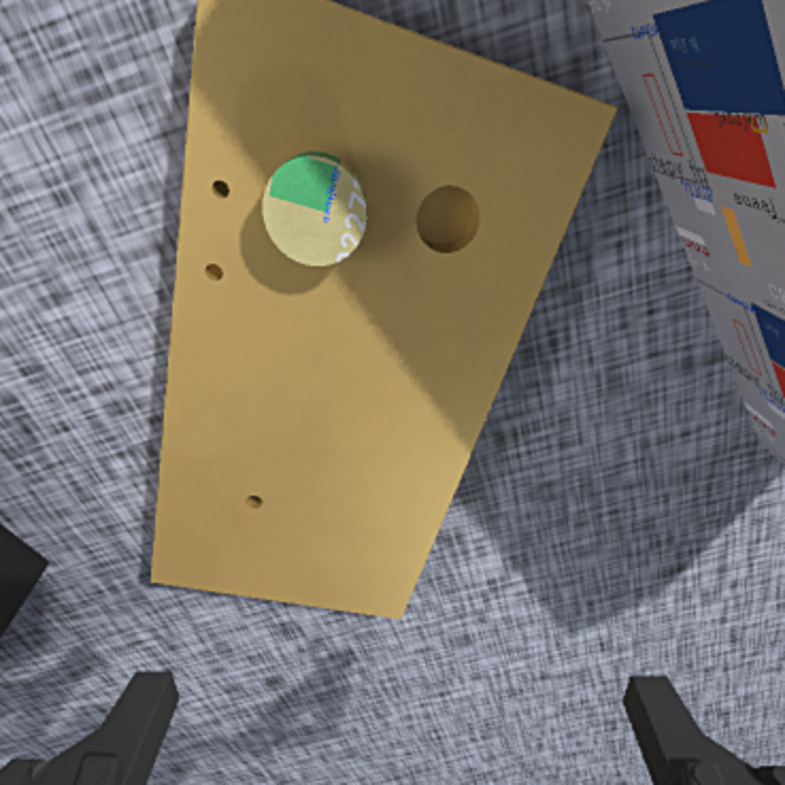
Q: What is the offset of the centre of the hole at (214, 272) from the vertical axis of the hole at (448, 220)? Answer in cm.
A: 6.8 centimetres
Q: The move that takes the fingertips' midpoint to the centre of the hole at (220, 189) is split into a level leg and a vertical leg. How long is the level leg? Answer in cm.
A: 10.5 centimetres
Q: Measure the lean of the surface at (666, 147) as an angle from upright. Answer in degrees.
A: 0°
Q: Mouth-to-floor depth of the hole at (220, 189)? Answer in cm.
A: 0.8 centimetres
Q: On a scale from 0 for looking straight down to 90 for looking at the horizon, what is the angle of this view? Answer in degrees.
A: 27°
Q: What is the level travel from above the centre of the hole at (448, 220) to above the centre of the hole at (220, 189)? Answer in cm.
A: 6.2 centimetres
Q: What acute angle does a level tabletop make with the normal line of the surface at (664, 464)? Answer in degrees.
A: 90°
